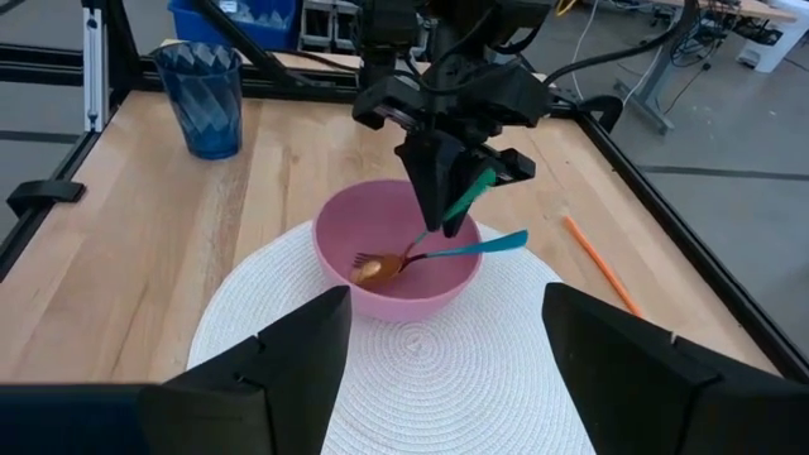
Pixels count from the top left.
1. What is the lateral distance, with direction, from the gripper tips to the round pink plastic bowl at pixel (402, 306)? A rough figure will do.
left by 14 millimeters
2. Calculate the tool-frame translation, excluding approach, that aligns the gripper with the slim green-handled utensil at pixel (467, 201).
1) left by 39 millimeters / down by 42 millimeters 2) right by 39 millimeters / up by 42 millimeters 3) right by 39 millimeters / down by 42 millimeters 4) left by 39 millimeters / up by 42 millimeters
3)
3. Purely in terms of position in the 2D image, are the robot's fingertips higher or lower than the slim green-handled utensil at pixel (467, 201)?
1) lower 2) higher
1)
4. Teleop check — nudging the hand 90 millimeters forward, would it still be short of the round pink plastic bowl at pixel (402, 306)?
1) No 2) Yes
2)
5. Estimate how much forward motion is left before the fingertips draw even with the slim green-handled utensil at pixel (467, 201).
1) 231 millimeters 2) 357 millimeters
1)
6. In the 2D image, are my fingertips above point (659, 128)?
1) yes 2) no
2)
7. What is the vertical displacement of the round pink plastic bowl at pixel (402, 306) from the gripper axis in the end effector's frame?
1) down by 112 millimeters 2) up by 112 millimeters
1)
